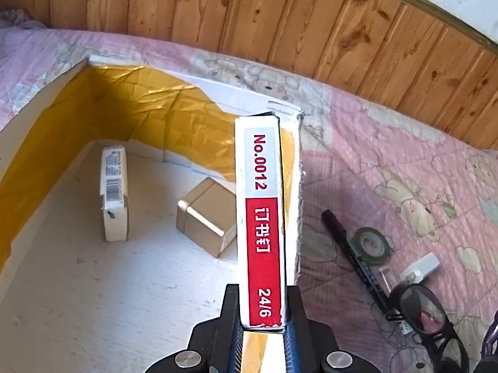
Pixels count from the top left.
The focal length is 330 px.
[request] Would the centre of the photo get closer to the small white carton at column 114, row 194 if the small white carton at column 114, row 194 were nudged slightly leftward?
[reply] no
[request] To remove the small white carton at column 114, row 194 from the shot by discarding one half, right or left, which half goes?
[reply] left
